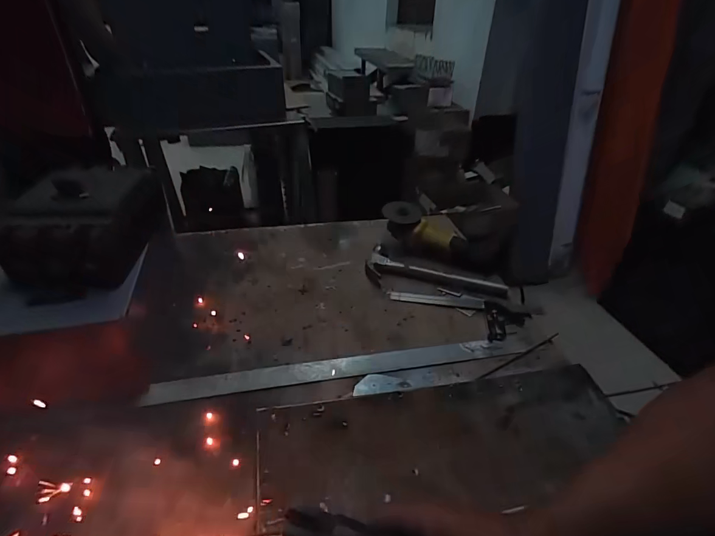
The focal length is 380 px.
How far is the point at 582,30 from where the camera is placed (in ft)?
5.616

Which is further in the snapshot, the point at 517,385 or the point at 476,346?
the point at 476,346

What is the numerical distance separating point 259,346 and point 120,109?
1.250m

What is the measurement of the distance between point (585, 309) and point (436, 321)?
5.007 ft

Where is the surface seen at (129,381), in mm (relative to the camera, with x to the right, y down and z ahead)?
(-381, 190, 633)

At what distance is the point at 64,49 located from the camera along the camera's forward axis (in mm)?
1152

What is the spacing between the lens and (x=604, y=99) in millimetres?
1662

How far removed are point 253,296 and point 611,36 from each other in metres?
2.036

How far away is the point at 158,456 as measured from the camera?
1.689ft

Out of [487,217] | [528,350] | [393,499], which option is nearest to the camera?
[393,499]

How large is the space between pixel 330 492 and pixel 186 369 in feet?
1.101

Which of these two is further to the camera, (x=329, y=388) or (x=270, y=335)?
(x=270, y=335)

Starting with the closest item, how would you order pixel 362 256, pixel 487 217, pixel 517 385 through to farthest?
pixel 517 385 → pixel 362 256 → pixel 487 217

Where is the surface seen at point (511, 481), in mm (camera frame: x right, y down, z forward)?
(195, 272, 482)

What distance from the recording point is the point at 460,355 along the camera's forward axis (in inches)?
26.43

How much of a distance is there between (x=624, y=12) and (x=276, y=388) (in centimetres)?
202.0

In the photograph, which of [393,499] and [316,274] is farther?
[316,274]

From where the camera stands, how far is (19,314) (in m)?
0.548

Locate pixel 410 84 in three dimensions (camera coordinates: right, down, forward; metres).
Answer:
(0.298, -1.027, 2.122)

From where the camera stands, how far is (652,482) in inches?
12.26

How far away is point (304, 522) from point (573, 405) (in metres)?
0.459

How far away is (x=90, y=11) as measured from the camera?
1.037 meters

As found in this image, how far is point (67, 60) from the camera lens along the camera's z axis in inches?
46.29
